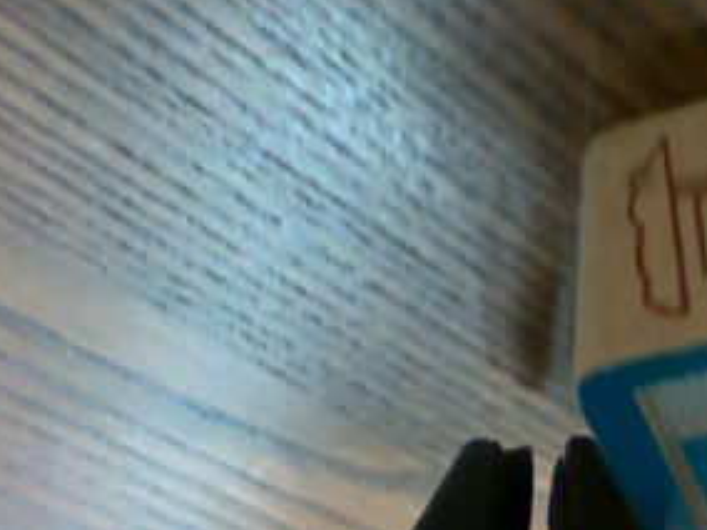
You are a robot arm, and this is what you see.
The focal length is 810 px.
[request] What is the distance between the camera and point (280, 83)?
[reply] 8.2cm.
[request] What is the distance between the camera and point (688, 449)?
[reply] 5.8cm.
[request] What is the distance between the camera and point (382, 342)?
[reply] 10.4cm.
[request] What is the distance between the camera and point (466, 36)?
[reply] 7.3cm.
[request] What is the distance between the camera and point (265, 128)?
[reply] 8.6cm.
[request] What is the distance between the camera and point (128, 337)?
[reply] 11.5cm.
